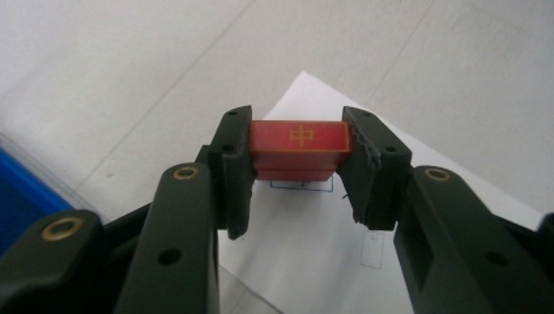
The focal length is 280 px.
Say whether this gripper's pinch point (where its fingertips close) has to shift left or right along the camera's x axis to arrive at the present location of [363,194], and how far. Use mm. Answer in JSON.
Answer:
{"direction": "right", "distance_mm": 23}

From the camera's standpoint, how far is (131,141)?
14.3 cm

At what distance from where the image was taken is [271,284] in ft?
0.401

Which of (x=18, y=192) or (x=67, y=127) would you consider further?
(x=67, y=127)

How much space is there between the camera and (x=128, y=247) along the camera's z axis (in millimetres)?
67

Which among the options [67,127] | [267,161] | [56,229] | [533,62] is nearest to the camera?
[56,229]

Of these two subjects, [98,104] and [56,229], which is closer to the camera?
[56,229]

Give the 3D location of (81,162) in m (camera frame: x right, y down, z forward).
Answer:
(-0.096, 0.003, 0.138)

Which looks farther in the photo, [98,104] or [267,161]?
[98,104]

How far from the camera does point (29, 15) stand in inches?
6.52

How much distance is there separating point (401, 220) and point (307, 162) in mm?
39

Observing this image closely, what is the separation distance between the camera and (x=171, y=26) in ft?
0.546

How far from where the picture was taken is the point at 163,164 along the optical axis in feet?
0.457

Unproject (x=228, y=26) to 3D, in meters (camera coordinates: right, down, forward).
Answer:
(-0.029, -0.077, 0.167)

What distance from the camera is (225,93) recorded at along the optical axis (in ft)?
0.502

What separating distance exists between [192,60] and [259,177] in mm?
81

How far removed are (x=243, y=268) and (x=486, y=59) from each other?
18.1cm

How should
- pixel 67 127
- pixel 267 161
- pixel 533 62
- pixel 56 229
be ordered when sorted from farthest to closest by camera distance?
1. pixel 533 62
2. pixel 67 127
3. pixel 267 161
4. pixel 56 229

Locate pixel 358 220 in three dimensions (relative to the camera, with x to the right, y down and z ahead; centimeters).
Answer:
(2.7, 2.1, 9.3)

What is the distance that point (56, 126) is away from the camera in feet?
0.473

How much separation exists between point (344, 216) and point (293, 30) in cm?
11.1

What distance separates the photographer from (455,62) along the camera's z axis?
16.5cm

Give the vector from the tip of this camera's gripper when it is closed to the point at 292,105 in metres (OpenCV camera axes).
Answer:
(0.003, -0.023, 0.044)

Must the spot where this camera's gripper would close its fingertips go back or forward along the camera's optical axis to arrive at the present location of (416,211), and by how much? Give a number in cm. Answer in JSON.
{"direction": "back", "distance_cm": 3.5}

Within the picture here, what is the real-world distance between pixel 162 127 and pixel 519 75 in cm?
20.4

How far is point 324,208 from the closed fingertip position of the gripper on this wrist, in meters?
0.043

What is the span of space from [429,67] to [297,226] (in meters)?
0.120
